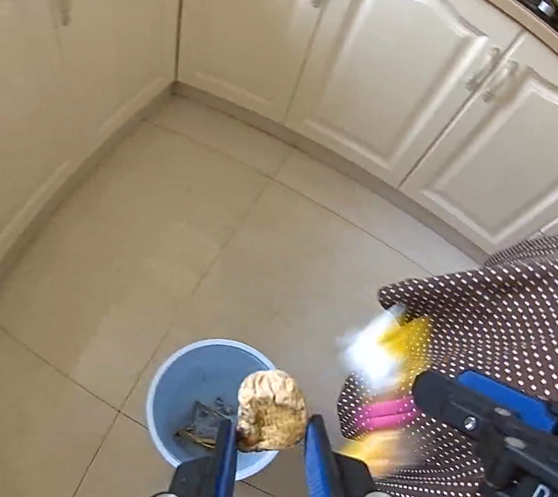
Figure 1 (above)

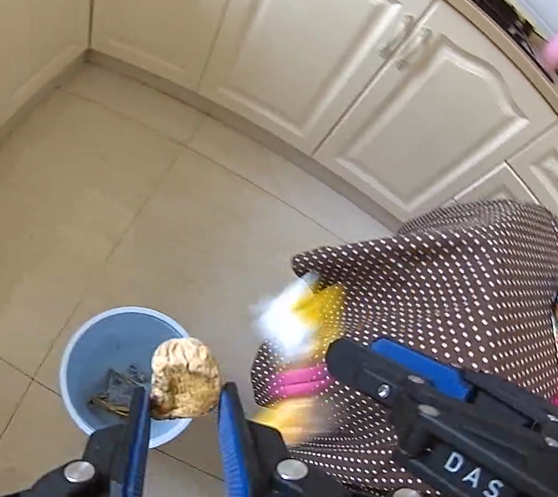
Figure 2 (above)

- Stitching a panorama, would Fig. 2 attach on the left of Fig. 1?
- no
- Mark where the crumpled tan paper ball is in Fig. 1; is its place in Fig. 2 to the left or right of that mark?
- left
